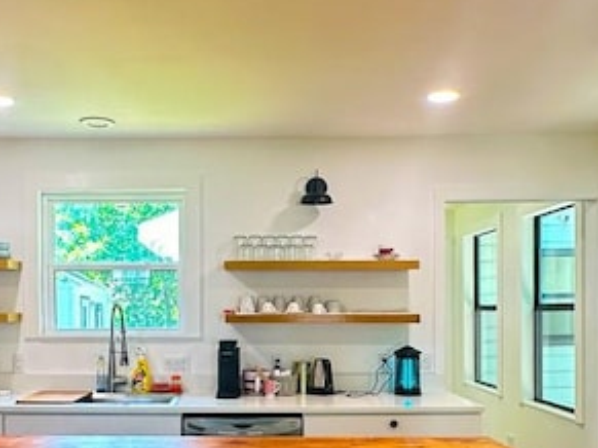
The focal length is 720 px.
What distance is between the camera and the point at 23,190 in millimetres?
4339

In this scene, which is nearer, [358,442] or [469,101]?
[358,442]

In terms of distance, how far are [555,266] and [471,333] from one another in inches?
68.8

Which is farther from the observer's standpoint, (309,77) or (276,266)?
(276,266)

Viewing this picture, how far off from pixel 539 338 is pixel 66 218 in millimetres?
3486

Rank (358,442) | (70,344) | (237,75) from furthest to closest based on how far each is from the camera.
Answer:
1. (70,344)
2. (237,75)
3. (358,442)

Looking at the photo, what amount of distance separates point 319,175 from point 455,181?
829 millimetres

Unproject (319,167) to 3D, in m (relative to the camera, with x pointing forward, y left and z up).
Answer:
(4.53, -0.11, 0.33)

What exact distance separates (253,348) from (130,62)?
77.5 inches

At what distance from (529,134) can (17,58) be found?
3.02 m

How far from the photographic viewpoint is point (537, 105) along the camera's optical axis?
3956 millimetres

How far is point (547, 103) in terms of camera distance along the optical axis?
3.92m

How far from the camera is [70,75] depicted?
3.20 metres

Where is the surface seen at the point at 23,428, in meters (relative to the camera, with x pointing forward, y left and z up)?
(3.54, 1.44, -1.07)

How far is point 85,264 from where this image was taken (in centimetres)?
437

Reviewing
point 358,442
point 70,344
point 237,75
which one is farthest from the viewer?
point 70,344

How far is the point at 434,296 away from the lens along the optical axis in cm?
447

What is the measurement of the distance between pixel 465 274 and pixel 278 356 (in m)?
3.12

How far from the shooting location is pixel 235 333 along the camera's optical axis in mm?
4357

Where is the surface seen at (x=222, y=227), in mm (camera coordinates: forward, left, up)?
(4433, 476, -27)

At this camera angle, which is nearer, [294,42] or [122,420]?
[294,42]

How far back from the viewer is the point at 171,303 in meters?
4.39

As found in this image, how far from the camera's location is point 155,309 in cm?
439
